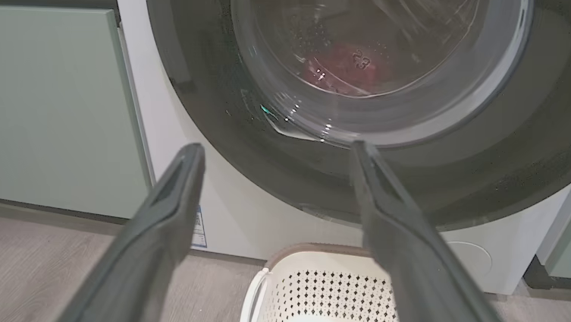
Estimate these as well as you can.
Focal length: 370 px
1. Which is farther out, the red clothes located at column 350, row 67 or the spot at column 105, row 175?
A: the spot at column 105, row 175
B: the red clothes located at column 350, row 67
A
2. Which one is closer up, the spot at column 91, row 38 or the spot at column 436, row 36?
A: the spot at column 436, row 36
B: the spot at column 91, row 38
A
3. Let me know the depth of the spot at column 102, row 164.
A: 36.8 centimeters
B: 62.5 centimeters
B
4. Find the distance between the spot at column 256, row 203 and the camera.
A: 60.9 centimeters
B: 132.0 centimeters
A
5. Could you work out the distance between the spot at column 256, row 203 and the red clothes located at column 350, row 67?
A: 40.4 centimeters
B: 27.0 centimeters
B
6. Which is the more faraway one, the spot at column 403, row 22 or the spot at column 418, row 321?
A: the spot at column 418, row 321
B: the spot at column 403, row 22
B
